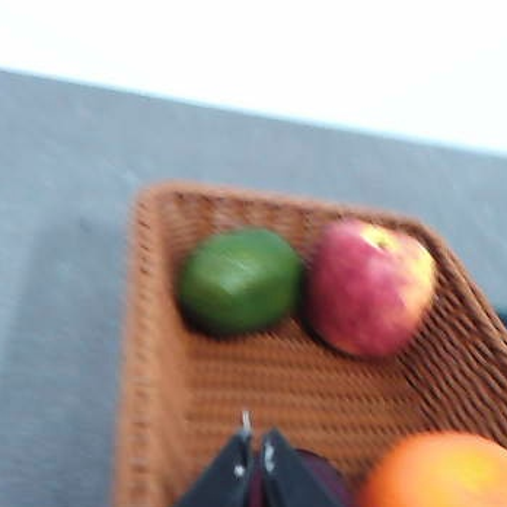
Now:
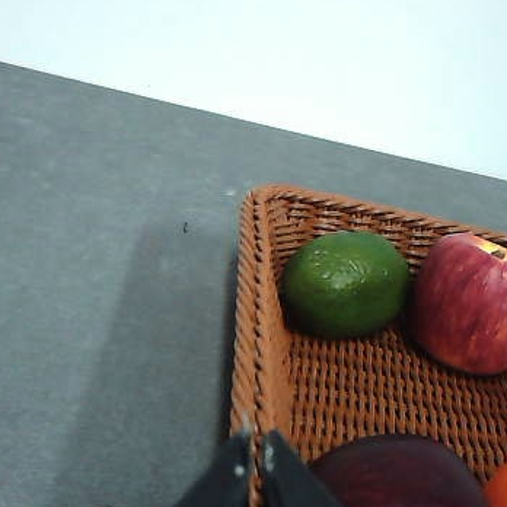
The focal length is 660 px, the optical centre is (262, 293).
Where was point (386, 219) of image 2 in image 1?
[278, 206]
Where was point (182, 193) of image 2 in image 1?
[80, 184]
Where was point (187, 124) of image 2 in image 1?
[84, 103]
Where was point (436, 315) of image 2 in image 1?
[327, 307]
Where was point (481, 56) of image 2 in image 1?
[376, 15]
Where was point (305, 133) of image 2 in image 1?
[208, 102]
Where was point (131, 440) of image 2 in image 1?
[32, 467]
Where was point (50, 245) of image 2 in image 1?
out of view
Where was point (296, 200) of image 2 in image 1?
[189, 197]
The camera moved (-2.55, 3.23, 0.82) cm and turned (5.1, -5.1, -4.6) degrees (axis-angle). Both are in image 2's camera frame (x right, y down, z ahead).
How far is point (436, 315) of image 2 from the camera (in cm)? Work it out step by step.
Match in image 1: (327, 307)
Lens distortion: small
Without the rotation = (327, 307) rotated by (-5.1, 5.1, 4.6) degrees = (384, 374)
Parallax in y = 374 - 315 = 59 px
Pixels from centre = 374 - 293 = 81 px
Depth = (focal length · move down - pixels from centre · move ahead) / parallax = (660 · 3.23 - 81 · 0.82) / 59 = (2131.8 - 66.42) / 59 = 2065.38 / 59 = 35.0 cm
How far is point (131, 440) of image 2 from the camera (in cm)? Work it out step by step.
Match in image 1: (32, 467)
Lens distortion: small
Without the rotation = (32, 467) rotated by (-5.1, 5.1, 4.6) degrees = (76, 509)
Parallax in y = 509 - 440 = 69 px
Pixels from centre = 509 - 293 = 216 px
Depth = (focal length · move down - pixels from centre · move ahead) / parallax = (660 · 3.23 - 216 · 0.82) / 69 = (2131.8 - 177.12) / 69 = 1954.68 / 69 = 28.3 cm
